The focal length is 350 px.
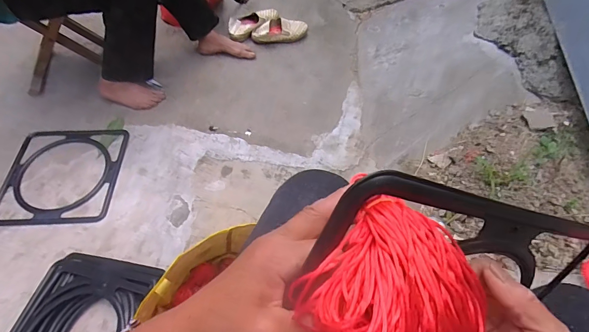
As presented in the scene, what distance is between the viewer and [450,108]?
1121mm

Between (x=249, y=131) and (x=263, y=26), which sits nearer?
(x=249, y=131)

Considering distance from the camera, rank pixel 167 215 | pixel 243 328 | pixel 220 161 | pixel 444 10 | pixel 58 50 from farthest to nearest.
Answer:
pixel 444 10, pixel 58 50, pixel 220 161, pixel 167 215, pixel 243 328

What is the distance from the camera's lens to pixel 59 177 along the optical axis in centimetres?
101.0

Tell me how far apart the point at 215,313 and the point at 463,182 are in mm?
969

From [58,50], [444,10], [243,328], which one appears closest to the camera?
[243,328]

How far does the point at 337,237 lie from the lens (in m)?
0.210

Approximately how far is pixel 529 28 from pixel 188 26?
44.31 inches

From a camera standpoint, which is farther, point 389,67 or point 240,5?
point 240,5

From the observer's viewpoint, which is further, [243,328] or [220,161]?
[220,161]

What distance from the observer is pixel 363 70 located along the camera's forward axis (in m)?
1.335

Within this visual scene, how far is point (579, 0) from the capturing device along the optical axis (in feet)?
3.401

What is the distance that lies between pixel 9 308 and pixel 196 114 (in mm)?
704

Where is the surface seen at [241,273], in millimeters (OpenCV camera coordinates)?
(-35, 70, 228)

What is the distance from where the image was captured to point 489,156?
100.9 cm

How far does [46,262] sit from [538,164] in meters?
1.331

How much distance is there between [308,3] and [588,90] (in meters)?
1.019

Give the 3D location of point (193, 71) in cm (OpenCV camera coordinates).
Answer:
(-37.0, -34.4, 127.1)

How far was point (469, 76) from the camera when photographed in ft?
3.786

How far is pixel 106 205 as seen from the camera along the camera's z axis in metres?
0.965

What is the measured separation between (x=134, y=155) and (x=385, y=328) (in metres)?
1.020

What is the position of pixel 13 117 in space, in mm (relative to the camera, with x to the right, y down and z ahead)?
(-904, -156, 1120)

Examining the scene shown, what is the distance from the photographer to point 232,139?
1.119 metres
